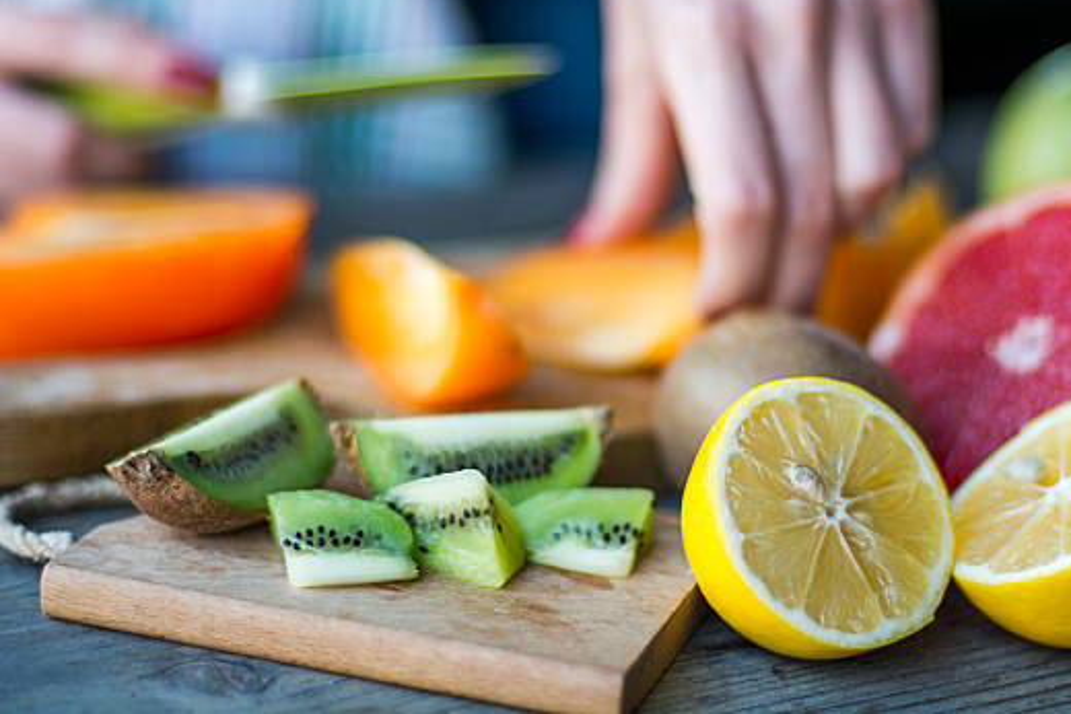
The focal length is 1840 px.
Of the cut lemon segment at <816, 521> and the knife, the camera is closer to the cut lemon segment.
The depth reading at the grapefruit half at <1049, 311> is 48.8 cm.
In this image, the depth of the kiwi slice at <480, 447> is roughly 44.1 cm.
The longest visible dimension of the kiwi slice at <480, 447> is 6.2 cm.
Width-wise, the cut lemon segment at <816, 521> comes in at 6.0 cm.
